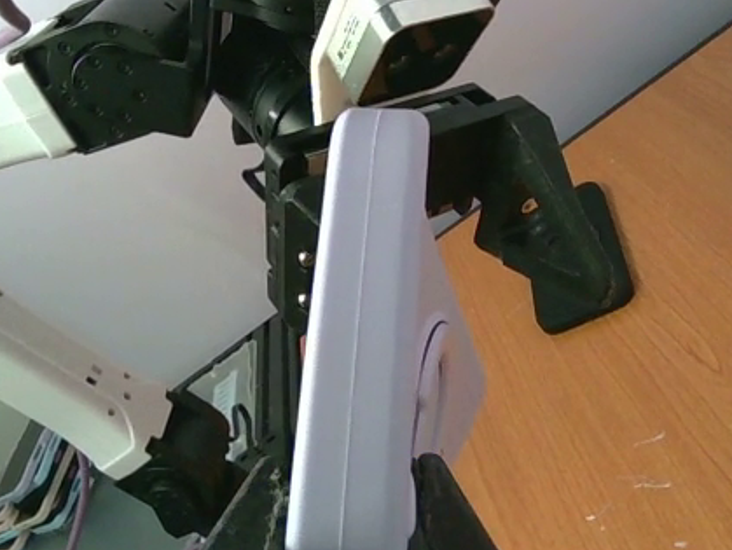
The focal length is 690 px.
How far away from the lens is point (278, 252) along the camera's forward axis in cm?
24.0

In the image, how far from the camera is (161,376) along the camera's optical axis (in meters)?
0.900

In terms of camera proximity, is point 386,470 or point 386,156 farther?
point 386,156

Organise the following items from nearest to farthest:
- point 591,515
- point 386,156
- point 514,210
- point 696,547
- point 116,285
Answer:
point 386,156
point 514,210
point 696,547
point 591,515
point 116,285

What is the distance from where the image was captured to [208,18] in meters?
0.297

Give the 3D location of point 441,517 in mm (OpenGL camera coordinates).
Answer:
(8, -25, -72)

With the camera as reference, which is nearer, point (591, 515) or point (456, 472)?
point (591, 515)

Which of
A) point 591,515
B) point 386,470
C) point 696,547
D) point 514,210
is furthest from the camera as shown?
point 591,515

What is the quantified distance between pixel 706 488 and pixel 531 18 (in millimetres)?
495

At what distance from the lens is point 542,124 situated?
0.276 metres

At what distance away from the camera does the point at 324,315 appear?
77mm

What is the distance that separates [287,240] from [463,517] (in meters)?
0.169

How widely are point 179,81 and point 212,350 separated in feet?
2.057

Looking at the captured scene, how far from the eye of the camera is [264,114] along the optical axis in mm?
303

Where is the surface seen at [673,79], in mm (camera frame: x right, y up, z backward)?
(291, 186, -652)

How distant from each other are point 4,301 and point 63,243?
332mm

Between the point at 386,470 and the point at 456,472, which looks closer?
the point at 386,470

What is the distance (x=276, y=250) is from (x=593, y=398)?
1.025 feet

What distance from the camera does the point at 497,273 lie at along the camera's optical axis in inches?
24.88

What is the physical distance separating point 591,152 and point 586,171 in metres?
0.027

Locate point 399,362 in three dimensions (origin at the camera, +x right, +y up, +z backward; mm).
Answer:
(3, -9, -75)

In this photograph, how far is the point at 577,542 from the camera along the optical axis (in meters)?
0.417

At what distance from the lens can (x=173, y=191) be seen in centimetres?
75.8
